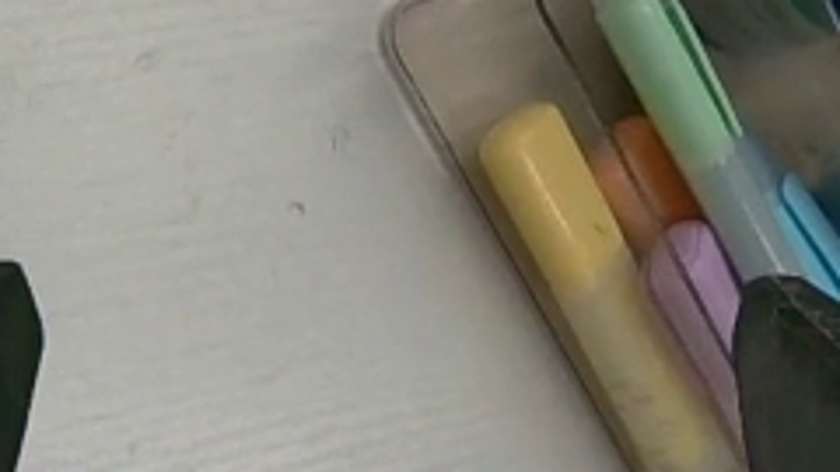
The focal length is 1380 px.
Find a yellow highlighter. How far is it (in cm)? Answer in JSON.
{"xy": [537, 169], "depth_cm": 32.4}
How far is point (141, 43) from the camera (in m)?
0.295
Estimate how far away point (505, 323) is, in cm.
34.0
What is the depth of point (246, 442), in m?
0.299
